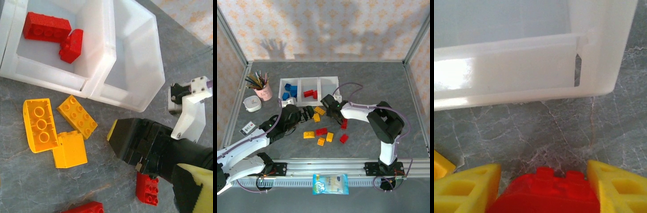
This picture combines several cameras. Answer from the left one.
Question: In the direction the fingers point, how far is the end bin @ <151, 58> ahead of the jaws?
[A] 25 centimetres
[B] 12 centimetres
Answer: [A]

Question: In the direction the fingers point, how far is the loose yellow bricks @ <70, 151> ahead of the jaws?
[A] 10 centimetres
[B] 5 centimetres
Answer: [A]

Question: Sideways and up-down adjustment to point the claw at the end bin @ <151, 58>?
[A] right by 12 centimetres / up by 2 centimetres
[B] left by 12 centimetres / up by 2 centimetres
Answer: [A]

Question: to reach the loose yellow bricks @ <70, 151> do the jaws go right?
[A] No
[B] Yes
Answer: [A]

